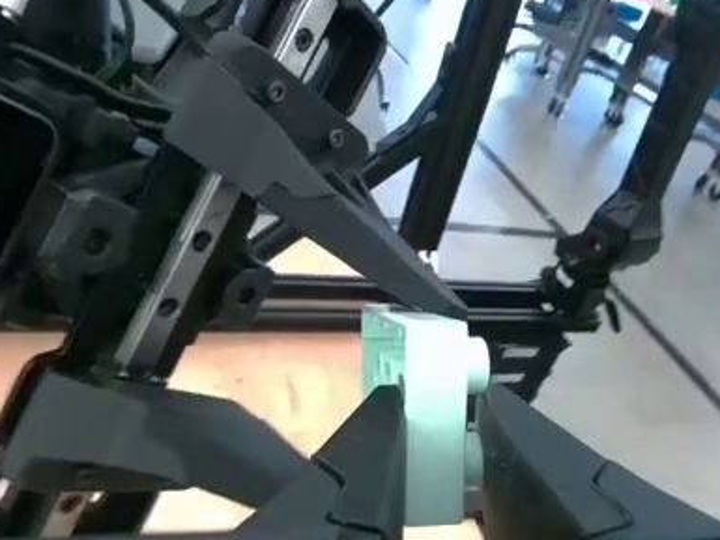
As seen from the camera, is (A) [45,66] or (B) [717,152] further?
(B) [717,152]

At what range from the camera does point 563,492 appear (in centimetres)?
6.5

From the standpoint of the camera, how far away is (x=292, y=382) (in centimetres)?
55.5

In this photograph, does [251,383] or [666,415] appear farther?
[666,415]

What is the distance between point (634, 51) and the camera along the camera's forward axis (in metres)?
4.024

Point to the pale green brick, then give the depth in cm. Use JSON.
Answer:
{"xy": [421, 415], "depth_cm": 10.0}

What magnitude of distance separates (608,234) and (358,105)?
21.36 inches

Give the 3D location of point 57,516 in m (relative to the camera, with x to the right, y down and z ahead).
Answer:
(-0.081, 0.066, 0.162)

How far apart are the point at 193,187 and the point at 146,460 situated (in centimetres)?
7.0

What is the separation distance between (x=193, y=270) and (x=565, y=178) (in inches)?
141.87

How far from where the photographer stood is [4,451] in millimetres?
145

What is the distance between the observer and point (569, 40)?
4.525 metres

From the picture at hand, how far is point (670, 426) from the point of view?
6.210 feet

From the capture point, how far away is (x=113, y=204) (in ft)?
0.494

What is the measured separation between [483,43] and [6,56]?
414 mm

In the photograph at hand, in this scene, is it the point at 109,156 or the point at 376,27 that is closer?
the point at 109,156

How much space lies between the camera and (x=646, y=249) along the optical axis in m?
0.662

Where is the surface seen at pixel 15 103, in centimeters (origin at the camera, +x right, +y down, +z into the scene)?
(-7.6, -3.7, 13.8)
